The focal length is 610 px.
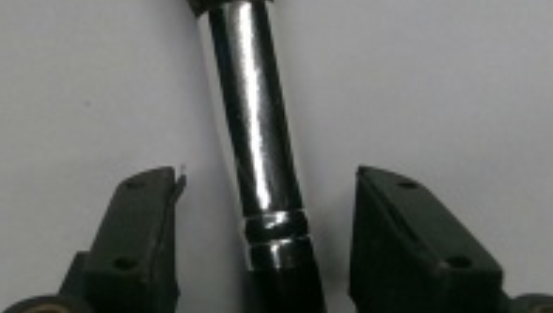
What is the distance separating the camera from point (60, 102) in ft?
0.37

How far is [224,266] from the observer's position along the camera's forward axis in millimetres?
112

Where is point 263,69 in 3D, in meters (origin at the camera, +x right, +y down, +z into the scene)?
(-0.002, -0.013, 0.094)

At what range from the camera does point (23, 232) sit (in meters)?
0.11

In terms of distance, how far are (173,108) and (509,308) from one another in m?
0.07

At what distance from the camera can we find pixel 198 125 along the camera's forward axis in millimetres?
115

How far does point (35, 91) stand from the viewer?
4.41 inches

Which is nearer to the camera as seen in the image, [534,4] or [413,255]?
[413,255]

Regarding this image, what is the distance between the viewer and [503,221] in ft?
0.39

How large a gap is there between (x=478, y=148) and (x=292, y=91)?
0.04m

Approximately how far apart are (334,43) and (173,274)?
0.179 ft

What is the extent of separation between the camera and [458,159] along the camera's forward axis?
0.12m

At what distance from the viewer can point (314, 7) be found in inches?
4.75

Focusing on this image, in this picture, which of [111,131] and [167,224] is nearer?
[167,224]

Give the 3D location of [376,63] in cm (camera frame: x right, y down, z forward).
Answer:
(1.9, -1.8, 12.1)

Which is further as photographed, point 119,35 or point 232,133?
point 119,35

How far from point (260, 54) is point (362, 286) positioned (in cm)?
3.8

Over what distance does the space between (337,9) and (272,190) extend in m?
0.05

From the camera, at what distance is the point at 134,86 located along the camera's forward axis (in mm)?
114

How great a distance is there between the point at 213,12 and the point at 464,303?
0.181ft

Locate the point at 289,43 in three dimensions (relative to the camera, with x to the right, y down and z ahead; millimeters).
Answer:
(2, -21, 119)
